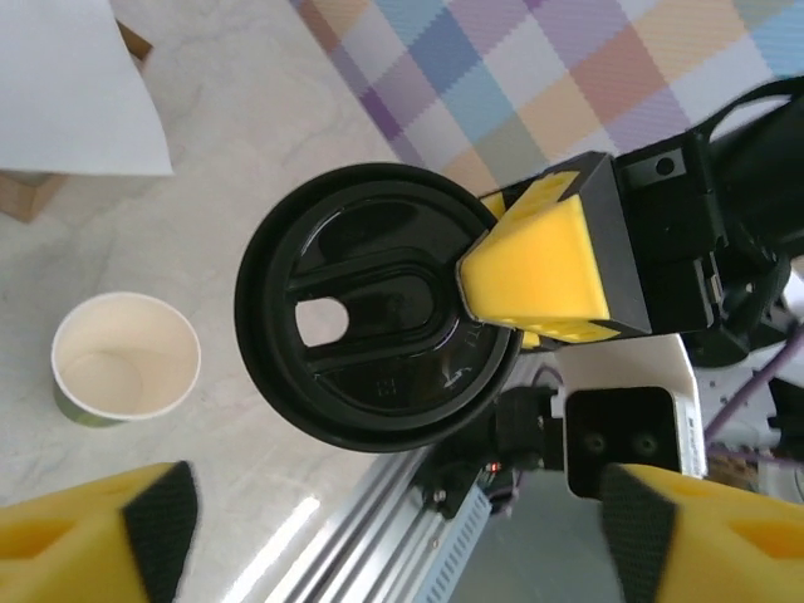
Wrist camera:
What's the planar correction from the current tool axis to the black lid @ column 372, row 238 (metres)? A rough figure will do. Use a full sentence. The sideways and vertical offset from the gripper's axis to the black lid is 0.01 meters to the left and 0.03 meters up.
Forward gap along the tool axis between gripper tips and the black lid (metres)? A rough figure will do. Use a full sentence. The remaining forward travel before the fingers are even with the black lid is 0.07 meters.
